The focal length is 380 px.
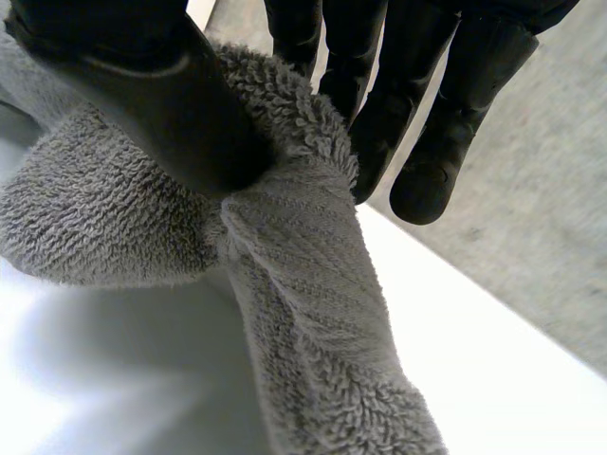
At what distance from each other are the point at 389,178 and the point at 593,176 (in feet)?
1.07

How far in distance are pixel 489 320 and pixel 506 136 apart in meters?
0.31

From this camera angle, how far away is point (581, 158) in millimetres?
585

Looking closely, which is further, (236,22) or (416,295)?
(236,22)

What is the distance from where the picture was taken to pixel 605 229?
0.58m

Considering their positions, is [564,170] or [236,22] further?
[236,22]

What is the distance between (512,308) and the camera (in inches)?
25.85

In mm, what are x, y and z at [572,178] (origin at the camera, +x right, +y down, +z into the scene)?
(437, -74, 594)

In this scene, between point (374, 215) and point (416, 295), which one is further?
point (374, 215)

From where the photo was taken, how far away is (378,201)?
2.489 ft

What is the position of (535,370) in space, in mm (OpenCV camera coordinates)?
(335, 208, 527)

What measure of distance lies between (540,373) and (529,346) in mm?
61

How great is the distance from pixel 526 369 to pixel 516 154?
34.3 cm

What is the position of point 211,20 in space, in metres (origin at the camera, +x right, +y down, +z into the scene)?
(-0.221, -0.507, 0.921)

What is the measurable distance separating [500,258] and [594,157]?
0.692 ft

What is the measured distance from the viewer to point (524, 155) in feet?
2.04

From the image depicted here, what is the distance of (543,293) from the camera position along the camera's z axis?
2.074ft

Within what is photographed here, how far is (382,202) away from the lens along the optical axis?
754 mm

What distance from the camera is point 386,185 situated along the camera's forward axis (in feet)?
2.46

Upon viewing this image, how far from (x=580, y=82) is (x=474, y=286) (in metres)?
0.37

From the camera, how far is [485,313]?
2.000ft
